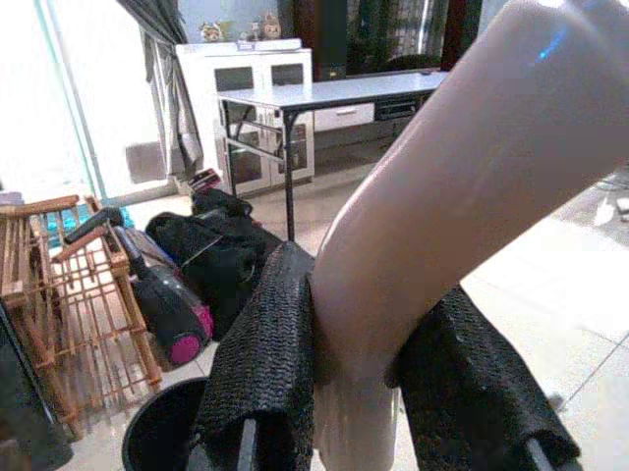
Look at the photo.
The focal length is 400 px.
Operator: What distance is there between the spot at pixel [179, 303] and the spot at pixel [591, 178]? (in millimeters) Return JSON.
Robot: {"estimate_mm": 1145}
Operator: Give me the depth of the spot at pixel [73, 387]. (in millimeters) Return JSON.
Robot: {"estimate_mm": 1082}
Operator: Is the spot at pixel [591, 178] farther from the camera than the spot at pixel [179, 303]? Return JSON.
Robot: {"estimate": false}
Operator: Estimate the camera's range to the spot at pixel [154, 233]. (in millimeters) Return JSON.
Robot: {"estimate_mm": 1241}
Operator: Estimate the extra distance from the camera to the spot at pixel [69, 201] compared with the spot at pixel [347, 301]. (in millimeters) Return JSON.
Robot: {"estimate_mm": 1091}
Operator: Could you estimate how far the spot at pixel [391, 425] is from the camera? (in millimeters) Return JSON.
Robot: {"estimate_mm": 93}
